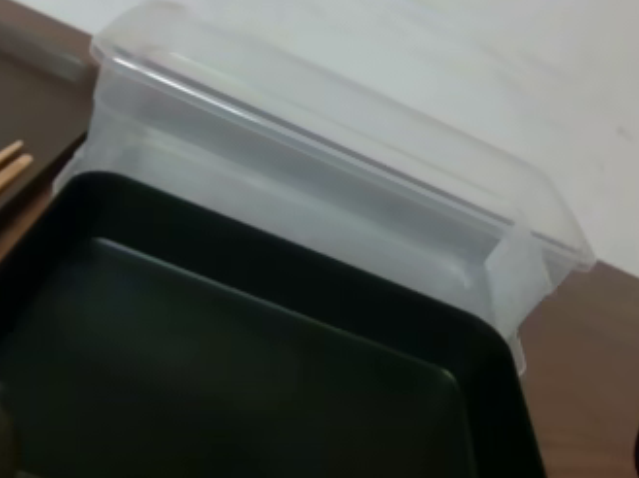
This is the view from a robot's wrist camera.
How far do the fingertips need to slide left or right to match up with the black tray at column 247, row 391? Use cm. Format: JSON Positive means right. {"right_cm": -3.7}
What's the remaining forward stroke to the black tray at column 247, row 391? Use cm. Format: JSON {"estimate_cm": 18.0}
